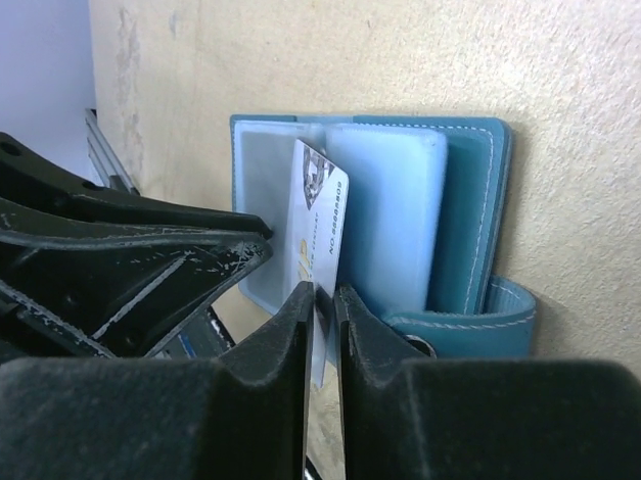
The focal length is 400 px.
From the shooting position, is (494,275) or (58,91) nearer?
(494,275)

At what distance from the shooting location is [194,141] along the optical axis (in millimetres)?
284

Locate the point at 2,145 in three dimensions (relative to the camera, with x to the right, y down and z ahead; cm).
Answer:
(-13.2, -3.9, 16.7)

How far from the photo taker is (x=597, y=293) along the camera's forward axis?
0.090 m

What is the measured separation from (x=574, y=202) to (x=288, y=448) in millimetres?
83

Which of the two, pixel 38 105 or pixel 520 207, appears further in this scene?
pixel 38 105

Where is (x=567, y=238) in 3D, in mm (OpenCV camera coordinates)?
(59, 0, 94)

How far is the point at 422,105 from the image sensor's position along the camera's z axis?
0.405 feet

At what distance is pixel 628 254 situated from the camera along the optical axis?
0.085 m

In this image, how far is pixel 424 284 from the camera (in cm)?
10.9

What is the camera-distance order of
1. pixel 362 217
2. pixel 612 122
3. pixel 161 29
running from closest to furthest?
pixel 612 122, pixel 362 217, pixel 161 29

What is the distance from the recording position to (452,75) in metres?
0.114

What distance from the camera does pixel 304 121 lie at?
174 millimetres

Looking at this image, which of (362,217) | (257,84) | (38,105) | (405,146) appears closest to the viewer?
(405,146)

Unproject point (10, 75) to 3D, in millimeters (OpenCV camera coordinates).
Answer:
(-416, -222, 543)

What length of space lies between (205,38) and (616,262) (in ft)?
0.804

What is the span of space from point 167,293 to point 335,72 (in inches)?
4.47

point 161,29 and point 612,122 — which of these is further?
point 161,29

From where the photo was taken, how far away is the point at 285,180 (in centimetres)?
17.0

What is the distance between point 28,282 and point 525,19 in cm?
18.0

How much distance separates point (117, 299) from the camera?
0.547 ft

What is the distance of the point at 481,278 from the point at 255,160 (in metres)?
0.126

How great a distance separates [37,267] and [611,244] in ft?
0.603
